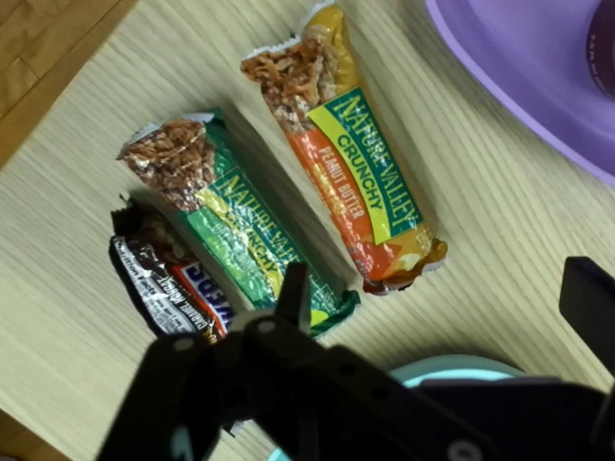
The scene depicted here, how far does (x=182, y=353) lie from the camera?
105 mm

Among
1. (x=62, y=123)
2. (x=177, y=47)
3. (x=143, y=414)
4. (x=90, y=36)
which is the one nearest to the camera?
(x=143, y=414)

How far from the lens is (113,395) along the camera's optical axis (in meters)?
0.304

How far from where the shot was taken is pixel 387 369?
0.267m

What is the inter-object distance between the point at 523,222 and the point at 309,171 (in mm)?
109

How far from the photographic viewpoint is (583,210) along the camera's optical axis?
21.6 centimetres

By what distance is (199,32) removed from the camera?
0.213 metres

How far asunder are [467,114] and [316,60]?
0.242ft

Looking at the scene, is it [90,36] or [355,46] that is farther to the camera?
[90,36]

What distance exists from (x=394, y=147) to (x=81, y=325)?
208 mm

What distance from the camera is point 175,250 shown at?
0.777 ft

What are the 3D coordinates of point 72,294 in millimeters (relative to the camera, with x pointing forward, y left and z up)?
(278, 132, -36)

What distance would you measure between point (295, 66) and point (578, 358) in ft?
0.700

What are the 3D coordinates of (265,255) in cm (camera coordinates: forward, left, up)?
(22.4, 1.9, -1.2)

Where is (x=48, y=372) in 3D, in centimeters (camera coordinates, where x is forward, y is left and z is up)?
(30.4, 15.8, -8.8)

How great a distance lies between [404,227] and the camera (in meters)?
0.207

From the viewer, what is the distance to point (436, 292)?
0.244m

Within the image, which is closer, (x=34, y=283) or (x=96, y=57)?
(x=96, y=57)

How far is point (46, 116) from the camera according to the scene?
0.240 m

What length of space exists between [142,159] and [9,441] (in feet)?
5.250

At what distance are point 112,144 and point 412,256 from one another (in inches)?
6.17

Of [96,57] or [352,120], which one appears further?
[96,57]

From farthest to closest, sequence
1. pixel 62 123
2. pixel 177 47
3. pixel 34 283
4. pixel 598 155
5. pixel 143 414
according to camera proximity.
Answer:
pixel 34 283 > pixel 62 123 > pixel 177 47 > pixel 598 155 > pixel 143 414
